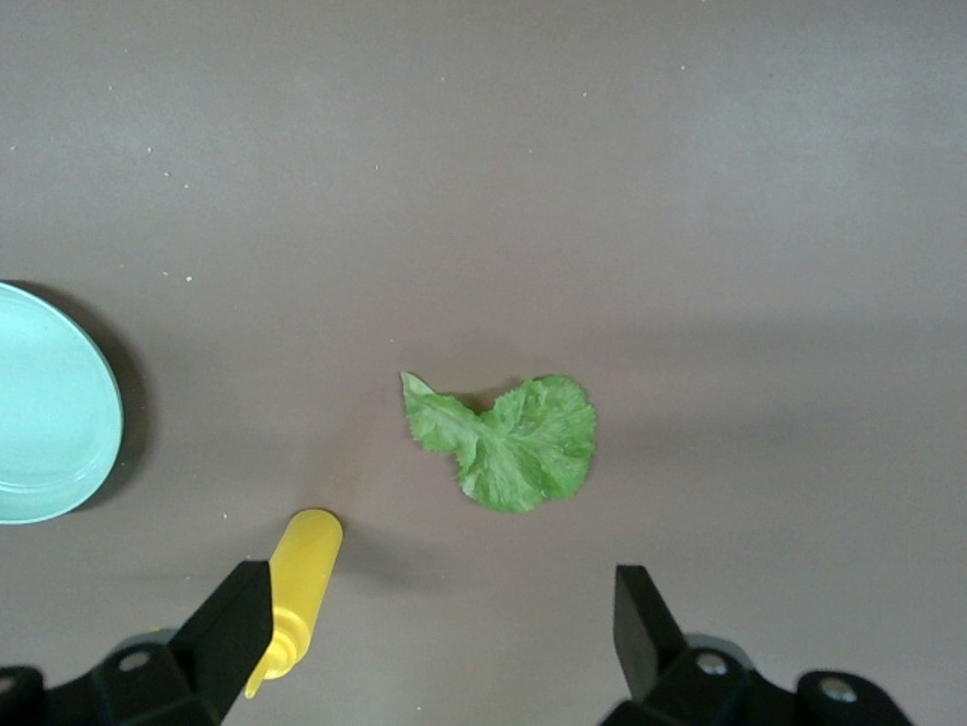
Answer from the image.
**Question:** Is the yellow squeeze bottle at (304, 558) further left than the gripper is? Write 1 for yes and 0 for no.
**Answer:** 1

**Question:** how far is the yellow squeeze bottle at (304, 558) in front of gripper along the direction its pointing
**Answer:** ~10.2 inches.

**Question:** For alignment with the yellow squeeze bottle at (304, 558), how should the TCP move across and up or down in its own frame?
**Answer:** Left by 4.8 inches, down by 4.5 inches.

